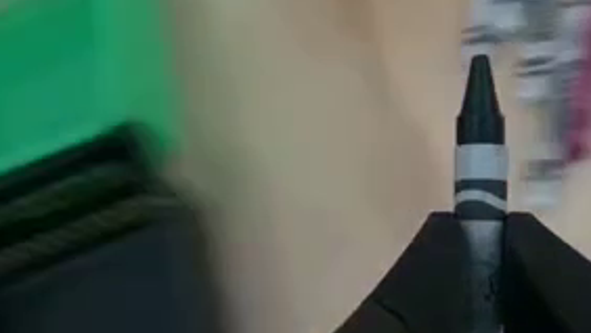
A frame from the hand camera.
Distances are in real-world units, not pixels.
Between point [162, 231] and point [212, 153], the distance is 3.3 centimetres.
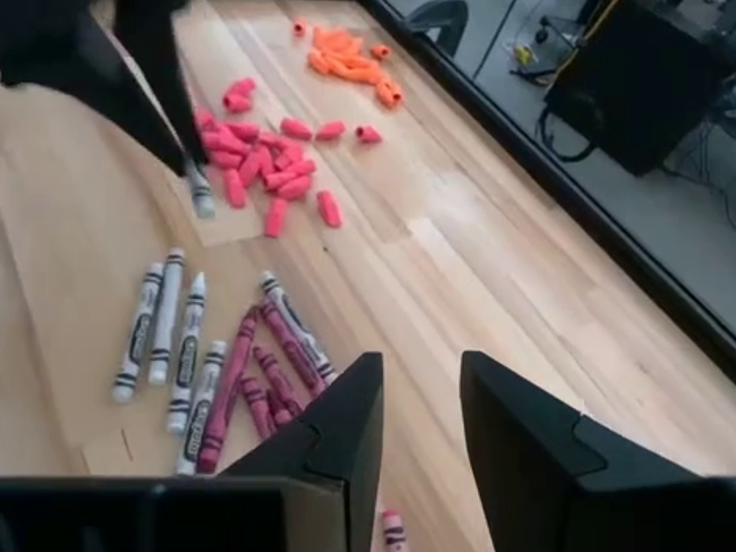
Between point [480, 264] and point [716, 272], the distance is 193.6 centimetres.
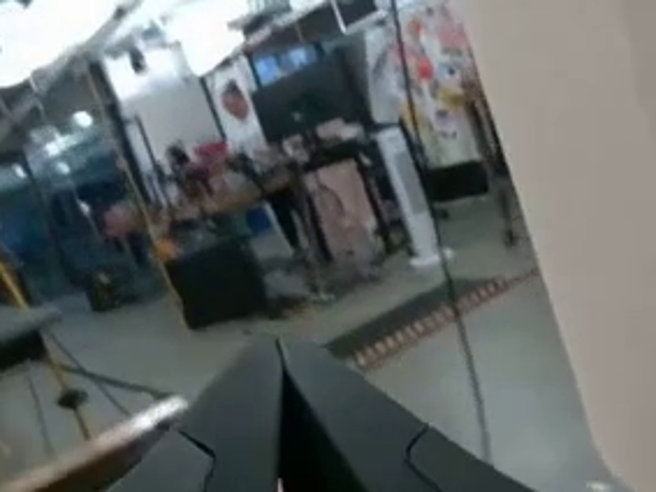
Between point [344, 184] and point [151, 432], the distance is 417.5 centimetres.
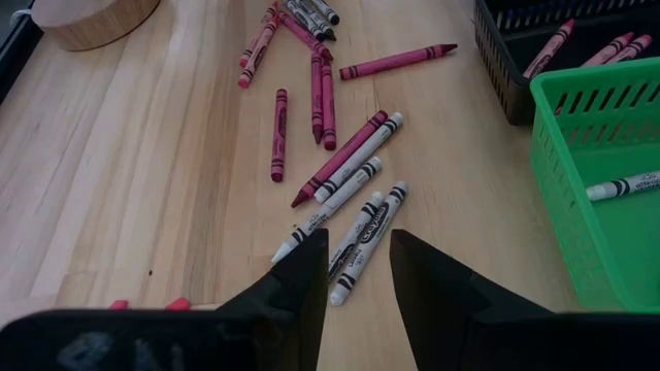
Between point [272, 255] and point [294, 61], the distance is 17.4 centimetres.
